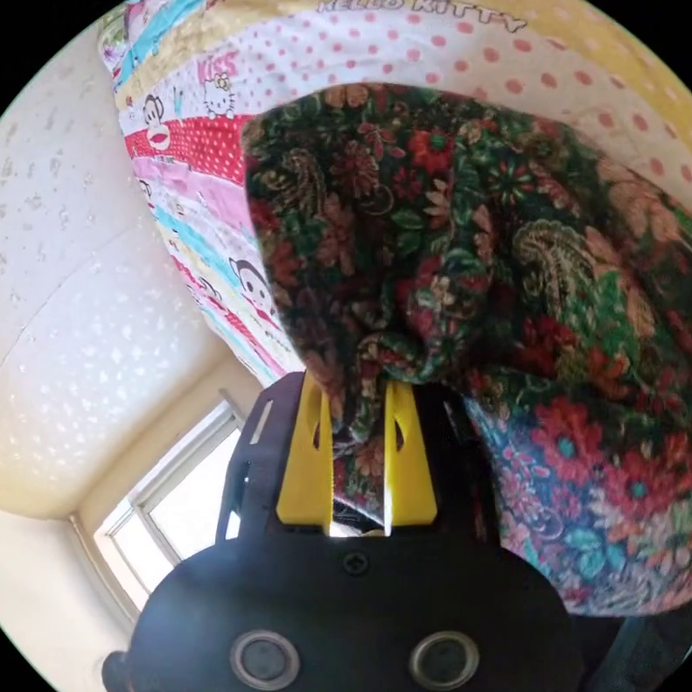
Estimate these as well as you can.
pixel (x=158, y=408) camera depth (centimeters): 142.1
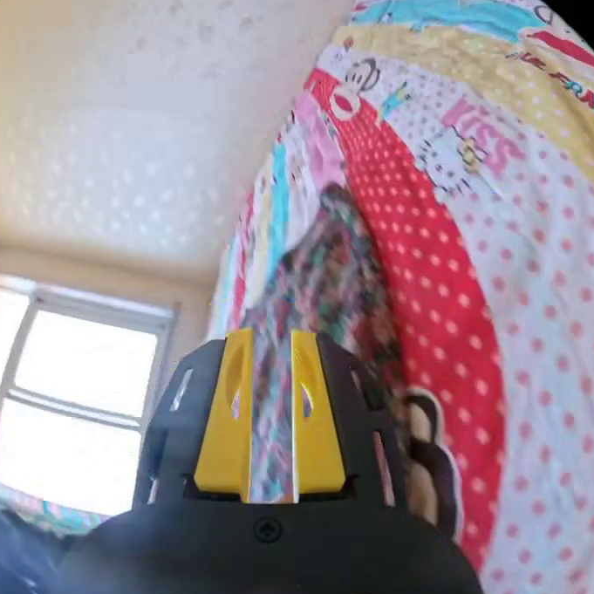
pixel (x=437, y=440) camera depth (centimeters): 12.3
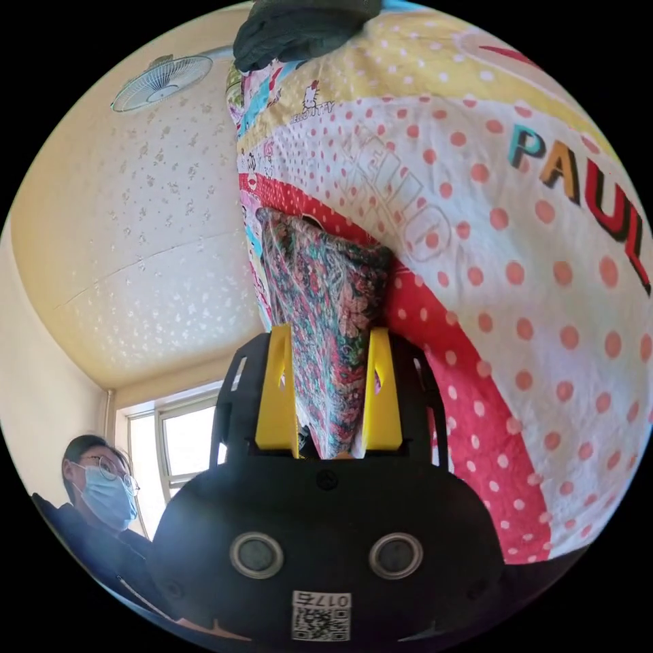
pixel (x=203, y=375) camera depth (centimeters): 162.2
